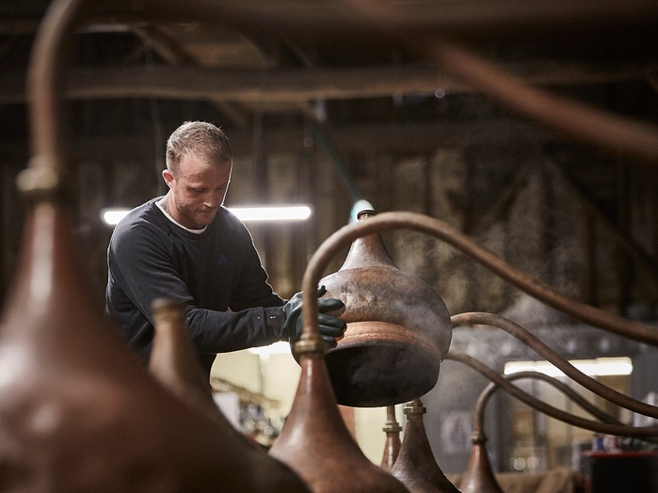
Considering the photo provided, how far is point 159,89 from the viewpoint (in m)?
9.66

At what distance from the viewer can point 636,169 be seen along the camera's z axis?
1198 cm

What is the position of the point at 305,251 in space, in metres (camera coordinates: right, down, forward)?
(-0.29, 0.06, 12.34)

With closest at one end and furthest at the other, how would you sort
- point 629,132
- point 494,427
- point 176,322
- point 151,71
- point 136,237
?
point 629,132 → point 176,322 → point 136,237 → point 151,71 → point 494,427

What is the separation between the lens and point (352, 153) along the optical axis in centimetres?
1260

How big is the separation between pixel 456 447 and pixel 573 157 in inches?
151

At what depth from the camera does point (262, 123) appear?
12.7 meters

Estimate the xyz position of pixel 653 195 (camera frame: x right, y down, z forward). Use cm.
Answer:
(387, -61, 1188)

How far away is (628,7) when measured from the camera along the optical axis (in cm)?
79

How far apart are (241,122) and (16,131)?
10.5ft

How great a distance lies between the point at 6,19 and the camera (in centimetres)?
890

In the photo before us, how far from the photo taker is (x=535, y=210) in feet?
39.4

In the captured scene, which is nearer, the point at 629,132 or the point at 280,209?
the point at 629,132

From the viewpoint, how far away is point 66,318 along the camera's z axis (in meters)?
0.91

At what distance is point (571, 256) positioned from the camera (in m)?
12.0

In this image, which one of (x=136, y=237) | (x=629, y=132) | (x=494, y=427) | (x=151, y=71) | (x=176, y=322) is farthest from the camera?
(x=494, y=427)

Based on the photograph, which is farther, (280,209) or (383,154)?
(383,154)

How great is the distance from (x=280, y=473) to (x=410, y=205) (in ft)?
37.4

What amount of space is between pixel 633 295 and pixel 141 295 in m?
10.5

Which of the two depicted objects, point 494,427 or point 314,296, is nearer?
point 314,296

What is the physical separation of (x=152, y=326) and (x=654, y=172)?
10654 mm

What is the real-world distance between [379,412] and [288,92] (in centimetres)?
380

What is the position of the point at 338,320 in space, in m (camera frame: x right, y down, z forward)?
(0.02, 0.13, 1.72)
